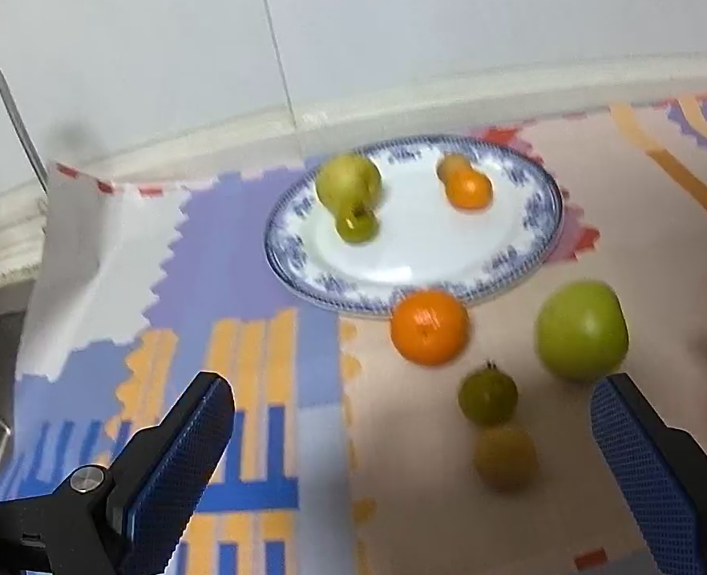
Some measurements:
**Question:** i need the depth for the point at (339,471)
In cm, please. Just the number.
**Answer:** 22.4

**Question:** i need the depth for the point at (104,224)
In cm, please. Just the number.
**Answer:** 42.4

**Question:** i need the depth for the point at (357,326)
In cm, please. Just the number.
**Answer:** 29.4

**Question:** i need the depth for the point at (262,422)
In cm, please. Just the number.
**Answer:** 25.5

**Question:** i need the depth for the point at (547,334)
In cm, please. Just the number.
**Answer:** 21.7

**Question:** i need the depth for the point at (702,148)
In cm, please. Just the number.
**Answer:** 36.0

